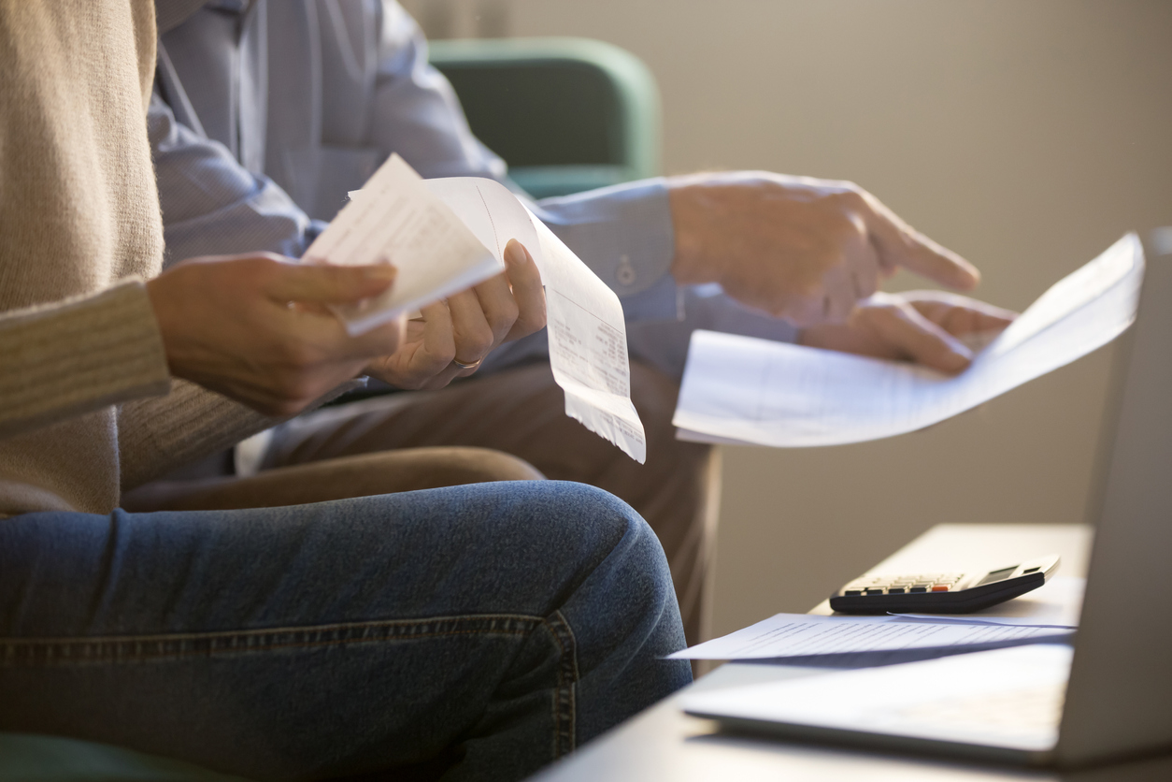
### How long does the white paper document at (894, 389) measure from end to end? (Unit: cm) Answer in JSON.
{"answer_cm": 29.7}

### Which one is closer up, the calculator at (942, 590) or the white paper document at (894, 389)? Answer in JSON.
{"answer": "calculator"}

